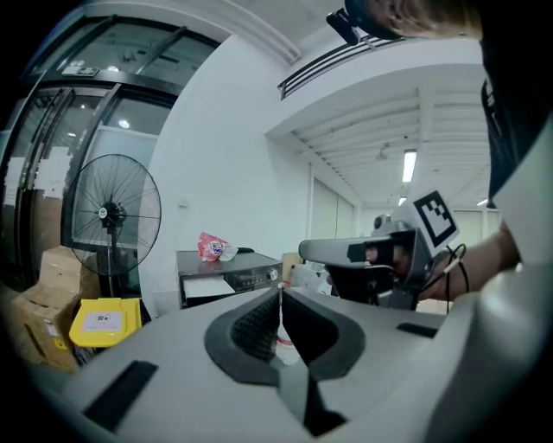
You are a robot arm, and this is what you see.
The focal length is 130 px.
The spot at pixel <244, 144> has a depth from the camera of 1.49 m.
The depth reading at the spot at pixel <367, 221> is 4.31 m.
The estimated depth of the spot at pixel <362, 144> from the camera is 1.86 m.
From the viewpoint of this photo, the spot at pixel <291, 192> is 2.11 m away.
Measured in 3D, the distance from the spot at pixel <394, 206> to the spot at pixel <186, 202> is 5.75 m.
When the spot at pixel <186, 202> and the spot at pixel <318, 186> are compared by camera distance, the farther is the spot at pixel <318, 186>.
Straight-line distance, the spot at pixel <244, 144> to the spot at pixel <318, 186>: 1.96 m.
